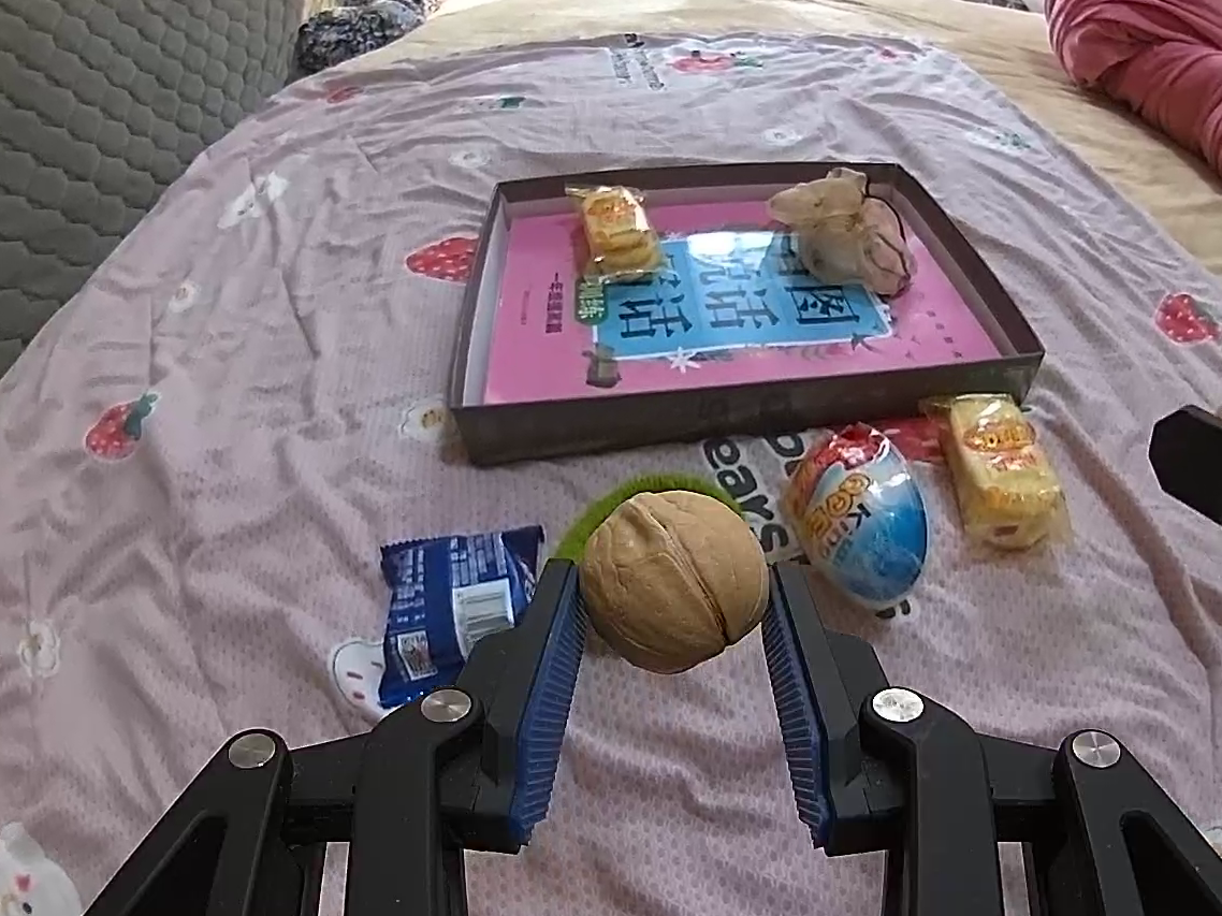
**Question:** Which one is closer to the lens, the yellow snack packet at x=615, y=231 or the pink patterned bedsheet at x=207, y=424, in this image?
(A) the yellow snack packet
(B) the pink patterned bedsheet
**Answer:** B

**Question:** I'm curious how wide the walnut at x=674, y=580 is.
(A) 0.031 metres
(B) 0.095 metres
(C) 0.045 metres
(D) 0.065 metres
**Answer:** A

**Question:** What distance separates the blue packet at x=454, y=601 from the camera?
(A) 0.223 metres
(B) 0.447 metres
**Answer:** A

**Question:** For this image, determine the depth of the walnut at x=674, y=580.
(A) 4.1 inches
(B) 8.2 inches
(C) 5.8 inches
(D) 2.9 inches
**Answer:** A

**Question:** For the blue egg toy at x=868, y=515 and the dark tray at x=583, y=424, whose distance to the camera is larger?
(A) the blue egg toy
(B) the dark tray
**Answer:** B

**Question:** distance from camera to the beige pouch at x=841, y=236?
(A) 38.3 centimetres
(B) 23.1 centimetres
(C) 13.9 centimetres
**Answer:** A

